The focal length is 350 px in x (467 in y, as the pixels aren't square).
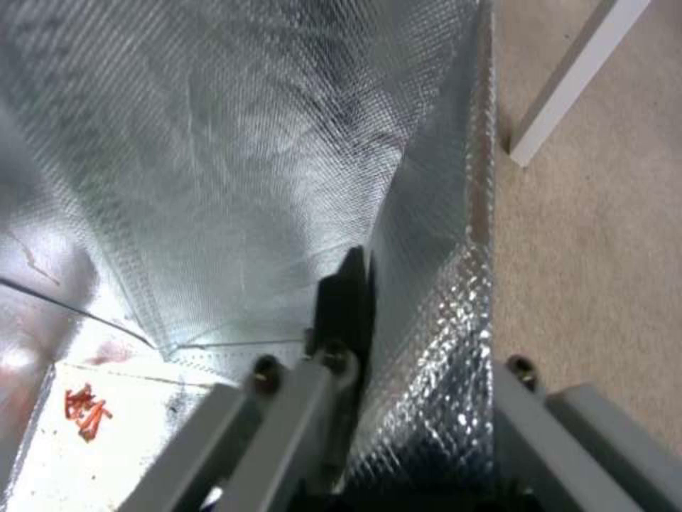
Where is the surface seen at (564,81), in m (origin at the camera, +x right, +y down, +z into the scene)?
(0.299, -0.177, 0.463)

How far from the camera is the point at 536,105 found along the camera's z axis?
1.682 feet

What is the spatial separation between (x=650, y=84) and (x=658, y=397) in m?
0.69

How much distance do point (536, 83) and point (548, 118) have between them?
0.23 m

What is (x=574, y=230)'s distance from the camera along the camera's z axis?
1.624 ft

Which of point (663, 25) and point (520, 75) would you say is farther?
point (663, 25)

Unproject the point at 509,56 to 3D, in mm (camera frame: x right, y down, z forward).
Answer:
(336, -302, 695)

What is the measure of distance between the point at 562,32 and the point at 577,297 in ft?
2.04

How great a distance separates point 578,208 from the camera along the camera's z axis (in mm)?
520

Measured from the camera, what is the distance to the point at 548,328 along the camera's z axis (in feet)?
1.32

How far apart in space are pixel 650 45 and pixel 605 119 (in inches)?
17.21

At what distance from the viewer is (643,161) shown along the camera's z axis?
636 millimetres

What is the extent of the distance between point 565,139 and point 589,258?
0.676ft

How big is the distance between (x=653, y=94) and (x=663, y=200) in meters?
0.33

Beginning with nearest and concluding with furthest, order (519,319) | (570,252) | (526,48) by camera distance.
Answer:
(519,319) < (570,252) < (526,48)

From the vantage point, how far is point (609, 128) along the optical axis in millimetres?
662

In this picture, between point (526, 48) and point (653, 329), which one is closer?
point (653, 329)

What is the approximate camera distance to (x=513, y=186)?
506mm

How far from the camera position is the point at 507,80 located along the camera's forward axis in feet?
2.15

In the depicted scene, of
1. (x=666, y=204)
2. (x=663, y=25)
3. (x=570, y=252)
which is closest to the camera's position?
(x=570, y=252)

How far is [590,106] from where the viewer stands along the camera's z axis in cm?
68.2

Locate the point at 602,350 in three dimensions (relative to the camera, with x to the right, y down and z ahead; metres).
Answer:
(0.309, 0.085, 0.409)

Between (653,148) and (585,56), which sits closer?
(585,56)
